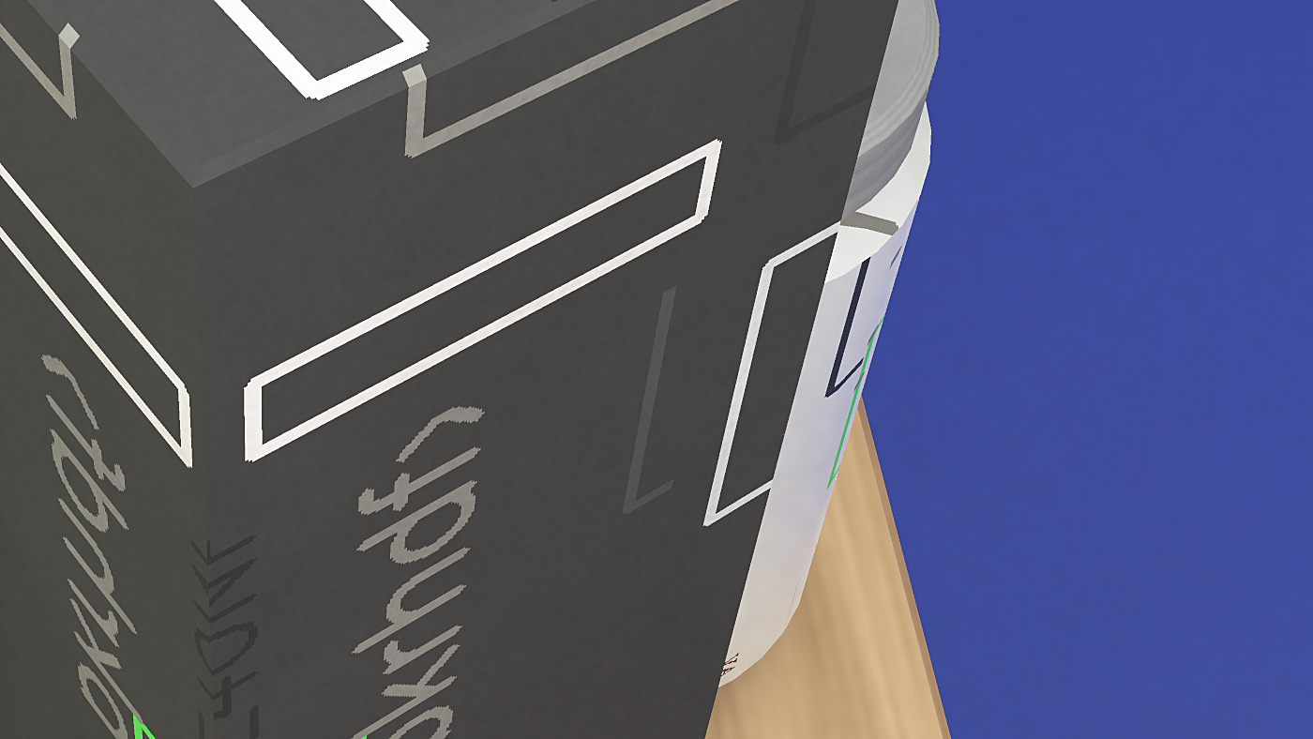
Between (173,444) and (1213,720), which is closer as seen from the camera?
(173,444)

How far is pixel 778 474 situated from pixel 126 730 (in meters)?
0.115

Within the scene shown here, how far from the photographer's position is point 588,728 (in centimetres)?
27.2

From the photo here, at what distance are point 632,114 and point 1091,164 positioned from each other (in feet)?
3.905

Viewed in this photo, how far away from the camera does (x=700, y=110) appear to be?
7.76 inches

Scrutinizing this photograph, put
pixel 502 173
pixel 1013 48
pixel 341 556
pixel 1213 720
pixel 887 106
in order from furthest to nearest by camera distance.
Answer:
1. pixel 1013 48
2. pixel 1213 720
3. pixel 887 106
4. pixel 341 556
5. pixel 502 173

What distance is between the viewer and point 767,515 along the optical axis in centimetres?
33.7

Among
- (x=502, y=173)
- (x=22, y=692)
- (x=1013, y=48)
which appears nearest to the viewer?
(x=502, y=173)

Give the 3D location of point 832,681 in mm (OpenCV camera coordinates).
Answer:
(27, 48, 381)

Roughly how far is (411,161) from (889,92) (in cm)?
12.6

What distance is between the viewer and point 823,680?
381 mm

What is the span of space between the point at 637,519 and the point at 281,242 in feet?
0.258

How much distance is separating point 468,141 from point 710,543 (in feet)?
0.295

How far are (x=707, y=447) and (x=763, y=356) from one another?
0.012m

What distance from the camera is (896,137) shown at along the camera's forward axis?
0.293 meters

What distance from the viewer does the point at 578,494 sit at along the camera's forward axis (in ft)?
0.756

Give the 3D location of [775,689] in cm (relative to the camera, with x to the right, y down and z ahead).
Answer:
(1.8, 4.9, 37.9)

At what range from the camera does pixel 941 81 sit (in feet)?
4.529

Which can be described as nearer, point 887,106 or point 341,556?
point 341,556

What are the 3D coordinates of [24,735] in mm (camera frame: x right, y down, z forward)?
(-71, 41, 277)

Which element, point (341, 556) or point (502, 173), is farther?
point (341, 556)

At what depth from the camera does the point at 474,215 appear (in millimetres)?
186

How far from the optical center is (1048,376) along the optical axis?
49.41 inches
